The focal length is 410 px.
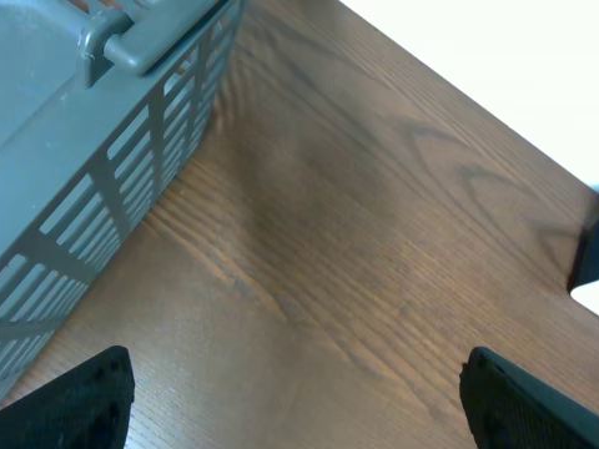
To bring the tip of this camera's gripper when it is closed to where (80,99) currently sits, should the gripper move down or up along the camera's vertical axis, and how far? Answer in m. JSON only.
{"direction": "up", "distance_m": 0.064}

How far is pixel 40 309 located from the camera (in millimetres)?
204

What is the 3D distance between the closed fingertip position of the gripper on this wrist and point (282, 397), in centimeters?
28.3

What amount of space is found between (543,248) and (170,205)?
41.9 cm

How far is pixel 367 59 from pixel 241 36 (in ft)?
0.487

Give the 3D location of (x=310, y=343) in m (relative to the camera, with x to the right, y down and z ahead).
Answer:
(0.010, 0.109, 0.371)

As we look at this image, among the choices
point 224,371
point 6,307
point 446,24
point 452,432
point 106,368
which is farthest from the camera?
point 446,24

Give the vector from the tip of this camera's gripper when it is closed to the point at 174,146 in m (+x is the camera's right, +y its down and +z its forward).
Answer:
(-0.076, -0.082, 0.154)

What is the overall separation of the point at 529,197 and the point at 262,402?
1.268ft

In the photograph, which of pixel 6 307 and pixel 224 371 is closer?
pixel 6 307

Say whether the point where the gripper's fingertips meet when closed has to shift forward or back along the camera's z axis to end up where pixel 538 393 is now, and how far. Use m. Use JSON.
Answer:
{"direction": "back", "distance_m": 0.026}

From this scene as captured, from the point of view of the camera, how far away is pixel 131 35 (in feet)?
0.320

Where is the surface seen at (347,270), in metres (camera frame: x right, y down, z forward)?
(0.047, 0.045, 0.400)

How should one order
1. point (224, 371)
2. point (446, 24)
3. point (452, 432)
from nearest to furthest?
1. point (224, 371)
2. point (452, 432)
3. point (446, 24)

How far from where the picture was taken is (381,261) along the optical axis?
41.2cm

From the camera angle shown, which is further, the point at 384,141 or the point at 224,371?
the point at 384,141

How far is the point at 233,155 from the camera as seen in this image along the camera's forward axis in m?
0.399

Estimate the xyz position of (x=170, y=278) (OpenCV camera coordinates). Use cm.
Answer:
(-11.3, 4.7, 35.2)

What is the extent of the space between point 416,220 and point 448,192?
57 millimetres

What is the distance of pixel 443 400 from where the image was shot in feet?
1.282

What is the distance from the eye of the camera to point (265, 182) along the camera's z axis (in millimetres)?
400

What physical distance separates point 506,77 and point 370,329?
0.325 m

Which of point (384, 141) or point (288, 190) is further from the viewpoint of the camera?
point (384, 141)

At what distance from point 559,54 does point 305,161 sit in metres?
0.280

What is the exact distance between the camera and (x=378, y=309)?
1.304ft

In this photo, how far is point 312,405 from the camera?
357mm

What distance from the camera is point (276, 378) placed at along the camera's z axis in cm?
35.5
